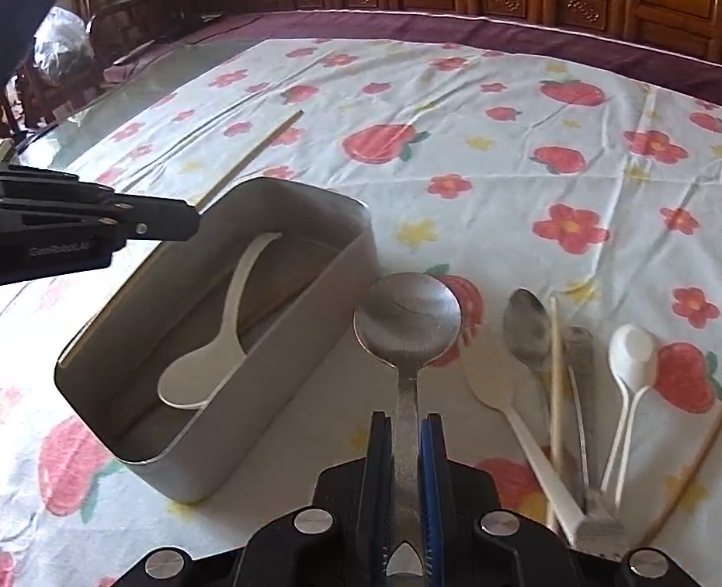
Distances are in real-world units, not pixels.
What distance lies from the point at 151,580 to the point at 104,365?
0.258 metres

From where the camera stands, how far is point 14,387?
31.6cm

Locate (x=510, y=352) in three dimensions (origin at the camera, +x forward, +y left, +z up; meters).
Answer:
(0.266, -0.086, -0.034)

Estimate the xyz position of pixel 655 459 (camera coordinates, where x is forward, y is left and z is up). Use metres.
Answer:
(0.204, -0.152, -0.086)

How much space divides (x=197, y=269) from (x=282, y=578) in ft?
0.967

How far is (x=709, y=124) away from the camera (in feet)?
1.374

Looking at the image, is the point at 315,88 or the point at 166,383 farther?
the point at 315,88

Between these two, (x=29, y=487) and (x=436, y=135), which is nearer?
(x=29, y=487)

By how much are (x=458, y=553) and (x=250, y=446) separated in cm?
19.7

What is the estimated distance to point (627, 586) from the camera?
0.056 meters

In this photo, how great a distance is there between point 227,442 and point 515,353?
6.58 inches

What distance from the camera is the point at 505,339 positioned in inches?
10.72

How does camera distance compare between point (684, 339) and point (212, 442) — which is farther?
point (684, 339)

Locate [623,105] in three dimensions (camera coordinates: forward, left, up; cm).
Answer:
(46.0, -29.6, 22.0)

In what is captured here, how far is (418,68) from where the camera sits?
1.914 feet

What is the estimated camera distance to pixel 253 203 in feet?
1.145

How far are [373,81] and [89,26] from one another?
1438 mm

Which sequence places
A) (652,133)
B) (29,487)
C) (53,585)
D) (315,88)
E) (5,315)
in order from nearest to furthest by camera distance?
1. (53,585)
2. (29,487)
3. (5,315)
4. (652,133)
5. (315,88)

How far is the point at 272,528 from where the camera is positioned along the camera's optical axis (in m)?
0.076

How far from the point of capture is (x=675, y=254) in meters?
0.296

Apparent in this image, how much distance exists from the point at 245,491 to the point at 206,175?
0.344 metres

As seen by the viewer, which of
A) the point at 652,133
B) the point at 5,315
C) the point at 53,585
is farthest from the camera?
the point at 652,133

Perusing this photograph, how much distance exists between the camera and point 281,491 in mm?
233
